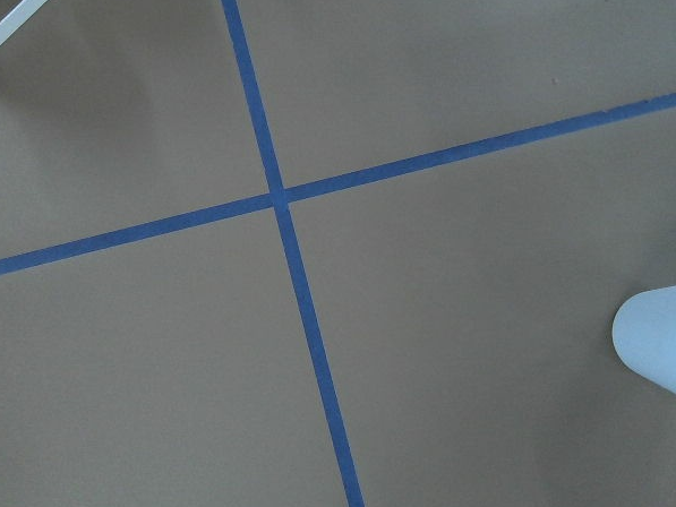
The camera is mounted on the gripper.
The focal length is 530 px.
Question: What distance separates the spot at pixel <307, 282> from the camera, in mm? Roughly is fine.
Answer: 352

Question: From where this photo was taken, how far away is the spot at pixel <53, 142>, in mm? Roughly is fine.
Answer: 350

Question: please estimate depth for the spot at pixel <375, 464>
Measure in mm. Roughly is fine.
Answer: 348

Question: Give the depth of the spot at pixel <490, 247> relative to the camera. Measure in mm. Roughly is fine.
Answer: 358

